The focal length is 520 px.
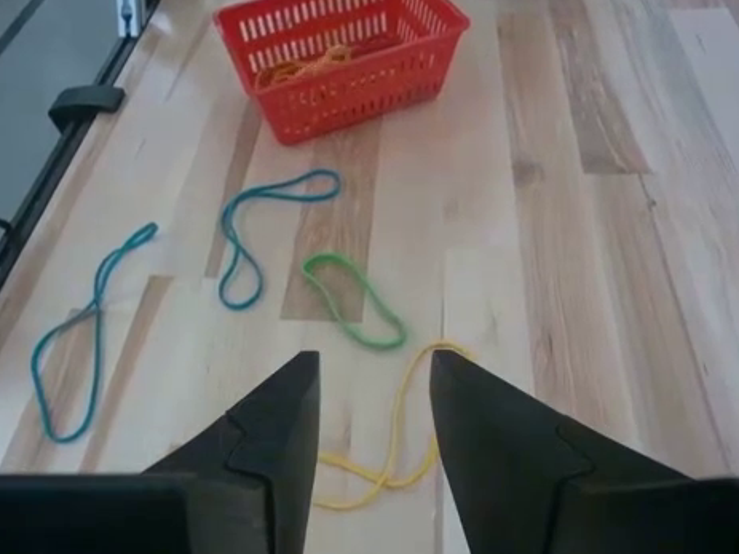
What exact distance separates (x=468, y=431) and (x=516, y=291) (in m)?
0.216

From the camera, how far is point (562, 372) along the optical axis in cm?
26.5

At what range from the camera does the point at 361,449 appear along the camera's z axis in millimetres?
247

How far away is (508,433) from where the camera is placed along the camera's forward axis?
73 mm

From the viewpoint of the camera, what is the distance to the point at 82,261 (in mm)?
320

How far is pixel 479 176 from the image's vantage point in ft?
1.126

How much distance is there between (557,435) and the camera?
71mm

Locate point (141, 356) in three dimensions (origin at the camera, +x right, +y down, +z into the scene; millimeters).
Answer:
(-127, 45, 279)

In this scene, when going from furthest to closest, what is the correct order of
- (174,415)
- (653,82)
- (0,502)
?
(653,82), (174,415), (0,502)

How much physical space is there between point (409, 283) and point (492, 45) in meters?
0.237

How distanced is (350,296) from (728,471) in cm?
19.2

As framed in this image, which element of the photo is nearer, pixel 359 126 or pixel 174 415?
pixel 174 415

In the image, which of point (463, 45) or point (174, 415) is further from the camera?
point (463, 45)

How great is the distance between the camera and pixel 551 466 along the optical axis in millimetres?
63

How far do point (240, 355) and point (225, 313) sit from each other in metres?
0.029

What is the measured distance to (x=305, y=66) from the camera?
407mm

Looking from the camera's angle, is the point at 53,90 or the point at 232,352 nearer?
the point at 232,352

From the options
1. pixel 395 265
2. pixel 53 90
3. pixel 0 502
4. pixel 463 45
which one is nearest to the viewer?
pixel 0 502

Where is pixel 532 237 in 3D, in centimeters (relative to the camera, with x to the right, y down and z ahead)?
(9.5, -2.3, 31.3)

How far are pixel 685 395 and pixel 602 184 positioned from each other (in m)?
0.138

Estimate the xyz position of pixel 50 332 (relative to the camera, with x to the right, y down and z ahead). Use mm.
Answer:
(-188, 33, 290)

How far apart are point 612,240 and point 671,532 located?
291mm

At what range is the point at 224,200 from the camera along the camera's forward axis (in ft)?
1.125
